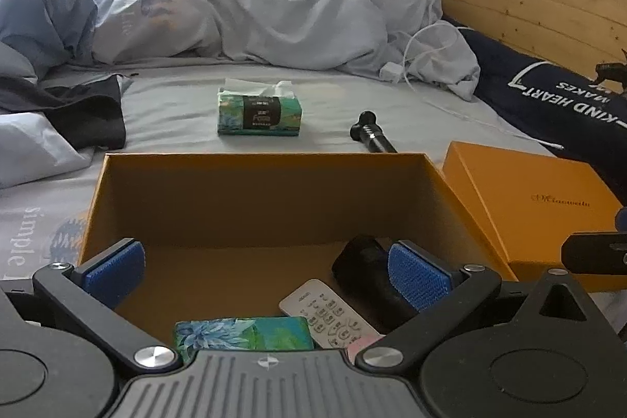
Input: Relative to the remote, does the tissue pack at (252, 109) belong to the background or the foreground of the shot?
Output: the background
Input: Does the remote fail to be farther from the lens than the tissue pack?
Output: yes
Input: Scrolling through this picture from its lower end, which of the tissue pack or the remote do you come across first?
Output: the remote
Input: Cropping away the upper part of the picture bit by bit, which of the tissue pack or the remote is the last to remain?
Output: the remote
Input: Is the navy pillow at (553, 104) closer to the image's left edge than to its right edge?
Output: no
